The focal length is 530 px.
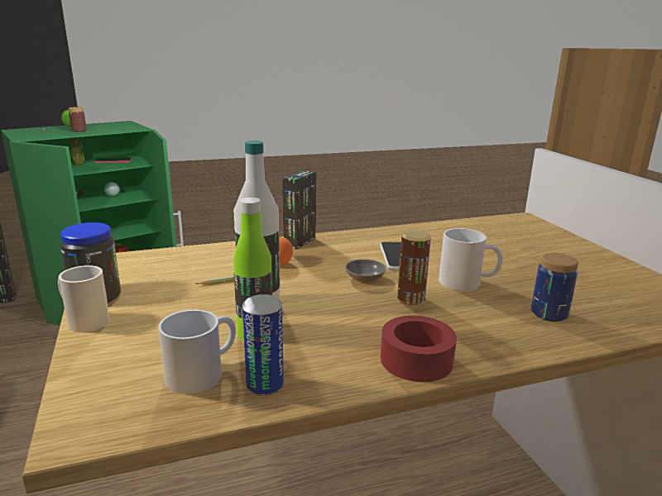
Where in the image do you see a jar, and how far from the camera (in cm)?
(554,287), 92.0 cm

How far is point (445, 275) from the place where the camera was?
3.497ft

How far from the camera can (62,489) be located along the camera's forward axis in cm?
149.8

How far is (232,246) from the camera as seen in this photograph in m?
1.25

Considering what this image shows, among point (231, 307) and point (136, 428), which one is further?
point (231, 307)

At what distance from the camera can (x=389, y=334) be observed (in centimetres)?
80.6

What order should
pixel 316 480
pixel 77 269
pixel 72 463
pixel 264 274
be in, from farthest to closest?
1. pixel 316 480
2. pixel 77 269
3. pixel 264 274
4. pixel 72 463

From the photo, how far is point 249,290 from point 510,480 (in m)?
1.16

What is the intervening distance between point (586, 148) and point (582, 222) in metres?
1.48

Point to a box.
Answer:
(299,207)

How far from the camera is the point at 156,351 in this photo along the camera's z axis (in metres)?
0.84

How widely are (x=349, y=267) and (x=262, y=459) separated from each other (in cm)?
82.5

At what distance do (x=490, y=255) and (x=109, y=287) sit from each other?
0.81m

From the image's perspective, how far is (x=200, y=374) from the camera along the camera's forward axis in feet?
2.41

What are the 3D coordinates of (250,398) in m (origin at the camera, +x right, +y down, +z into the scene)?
(-0.111, 0.207, 0.733)

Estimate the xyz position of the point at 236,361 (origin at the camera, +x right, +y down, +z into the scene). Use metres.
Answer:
(-0.145, 0.174, 0.815)

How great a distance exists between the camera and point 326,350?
33.36 inches

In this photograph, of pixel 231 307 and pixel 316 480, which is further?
pixel 316 480

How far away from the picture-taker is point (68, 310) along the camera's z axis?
874 millimetres

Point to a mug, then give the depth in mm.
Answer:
(83,298), 864 mm
